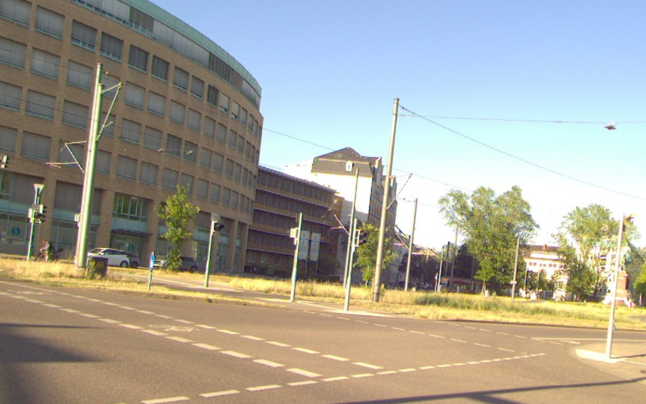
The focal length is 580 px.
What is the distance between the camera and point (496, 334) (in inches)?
824

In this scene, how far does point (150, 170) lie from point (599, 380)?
188 ft

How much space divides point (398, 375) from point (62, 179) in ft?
175

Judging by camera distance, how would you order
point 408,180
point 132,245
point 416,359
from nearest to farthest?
point 416,359
point 408,180
point 132,245

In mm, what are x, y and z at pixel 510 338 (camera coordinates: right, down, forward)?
(6861, 4756, 20095)

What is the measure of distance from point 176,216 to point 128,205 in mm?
31046

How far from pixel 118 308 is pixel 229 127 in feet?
205

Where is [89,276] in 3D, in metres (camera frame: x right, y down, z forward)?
(-8.83, 2.84, 23.29)

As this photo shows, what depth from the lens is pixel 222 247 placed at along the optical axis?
7713cm

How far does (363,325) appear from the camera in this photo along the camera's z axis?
17.9m

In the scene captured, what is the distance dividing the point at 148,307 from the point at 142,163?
49.7 meters

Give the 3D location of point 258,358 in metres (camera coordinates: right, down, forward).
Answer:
(-1.00, 2.38, 9.08)

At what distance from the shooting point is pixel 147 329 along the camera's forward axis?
36.3 ft

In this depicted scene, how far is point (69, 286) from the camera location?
19226mm

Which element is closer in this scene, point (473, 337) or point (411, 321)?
point (473, 337)

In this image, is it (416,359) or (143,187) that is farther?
(143,187)

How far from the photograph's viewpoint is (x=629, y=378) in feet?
41.6

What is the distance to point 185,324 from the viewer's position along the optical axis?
12.6 m

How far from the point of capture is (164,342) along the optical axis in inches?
383

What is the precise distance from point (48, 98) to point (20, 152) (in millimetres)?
5269

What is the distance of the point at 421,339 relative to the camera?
15.5 m

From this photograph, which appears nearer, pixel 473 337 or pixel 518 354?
pixel 518 354

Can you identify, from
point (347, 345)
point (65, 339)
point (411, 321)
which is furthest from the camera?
point (411, 321)
